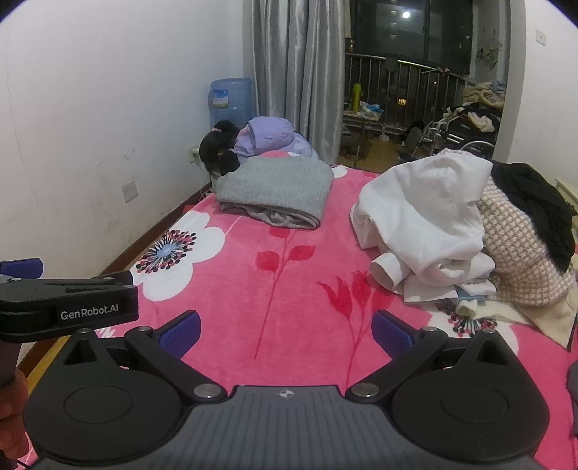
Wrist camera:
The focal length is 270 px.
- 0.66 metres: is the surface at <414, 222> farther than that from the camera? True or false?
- False.
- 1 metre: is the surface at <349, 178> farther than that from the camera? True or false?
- False.
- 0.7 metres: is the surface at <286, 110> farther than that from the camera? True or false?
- True.
